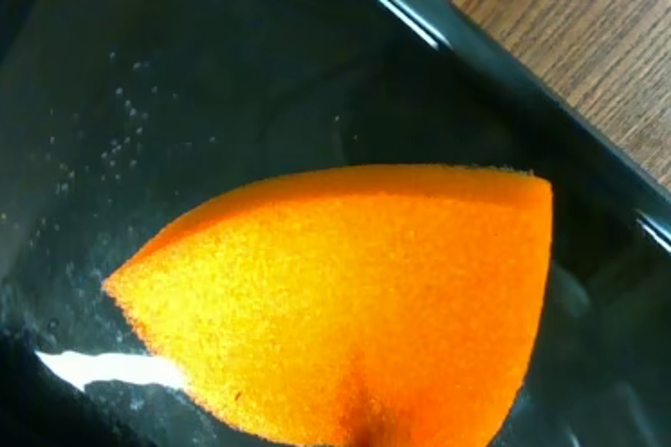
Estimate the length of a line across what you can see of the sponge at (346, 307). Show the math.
Real size: about 4.8 cm
Edges: (249, 432), (455, 168)
Size in pixels = sqrt((455 - 249)^2 + (432 - 168)^2) = 335 px
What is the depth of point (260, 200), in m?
0.080
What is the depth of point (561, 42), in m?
0.150
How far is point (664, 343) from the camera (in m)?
0.167
